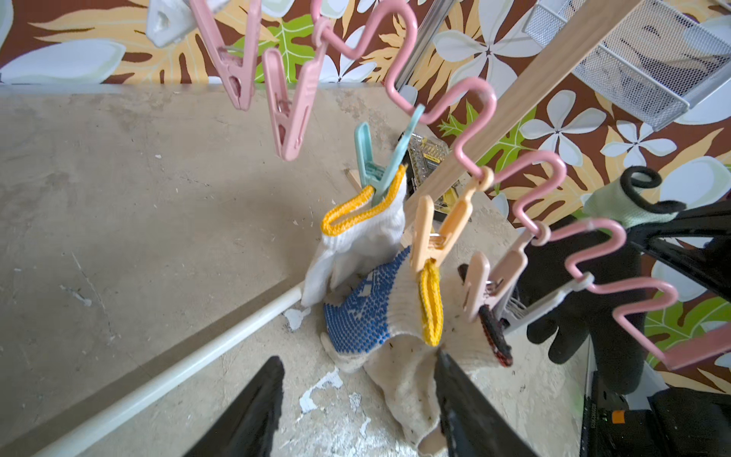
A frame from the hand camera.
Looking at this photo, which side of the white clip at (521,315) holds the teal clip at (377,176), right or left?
left
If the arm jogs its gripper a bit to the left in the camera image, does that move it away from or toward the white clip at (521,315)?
away from
